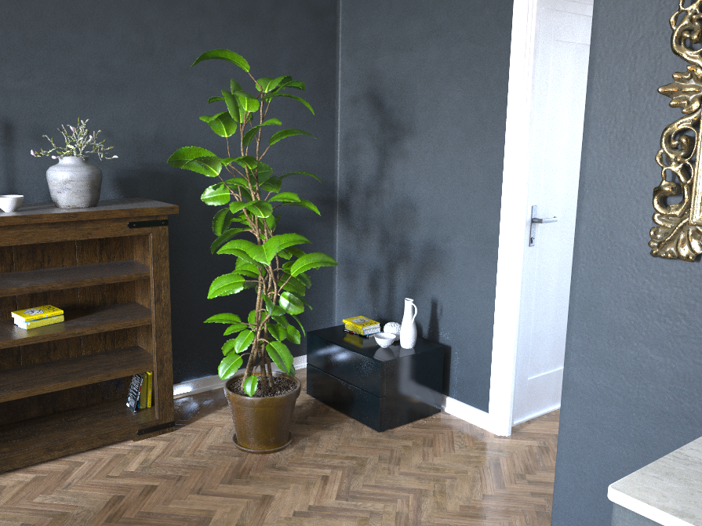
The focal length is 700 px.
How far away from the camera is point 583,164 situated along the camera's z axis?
1.83 metres

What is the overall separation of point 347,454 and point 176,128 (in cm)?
194

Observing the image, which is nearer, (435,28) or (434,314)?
(435,28)

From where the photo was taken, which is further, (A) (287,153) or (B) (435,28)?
(A) (287,153)

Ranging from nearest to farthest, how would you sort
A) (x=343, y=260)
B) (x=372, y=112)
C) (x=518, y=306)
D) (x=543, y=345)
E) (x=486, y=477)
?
(x=486, y=477) < (x=518, y=306) < (x=543, y=345) < (x=372, y=112) < (x=343, y=260)

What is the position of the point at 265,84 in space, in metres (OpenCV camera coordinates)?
(-0.41, -0.86, 3.33)

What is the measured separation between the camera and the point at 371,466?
3.25m

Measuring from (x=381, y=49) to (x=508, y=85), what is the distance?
96cm

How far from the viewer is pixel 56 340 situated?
348 cm

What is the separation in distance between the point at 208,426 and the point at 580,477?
2206 mm

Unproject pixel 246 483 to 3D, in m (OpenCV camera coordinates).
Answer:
(-0.46, 0.97, 3.06)

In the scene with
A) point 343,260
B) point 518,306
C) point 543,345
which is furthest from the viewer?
point 343,260

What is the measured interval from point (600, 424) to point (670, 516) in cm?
80

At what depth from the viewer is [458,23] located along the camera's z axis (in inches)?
141

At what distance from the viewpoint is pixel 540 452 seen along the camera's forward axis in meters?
3.43

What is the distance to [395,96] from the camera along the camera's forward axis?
3992 mm

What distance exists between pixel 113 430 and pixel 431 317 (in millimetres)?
1795

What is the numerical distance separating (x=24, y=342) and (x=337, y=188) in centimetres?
216

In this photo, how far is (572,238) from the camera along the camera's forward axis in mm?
3832

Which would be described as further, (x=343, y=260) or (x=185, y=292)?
(x=343, y=260)

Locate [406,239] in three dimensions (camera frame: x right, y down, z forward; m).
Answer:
(0.32, -0.14, 4.05)

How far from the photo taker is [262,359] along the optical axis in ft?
11.0

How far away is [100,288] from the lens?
358 centimetres
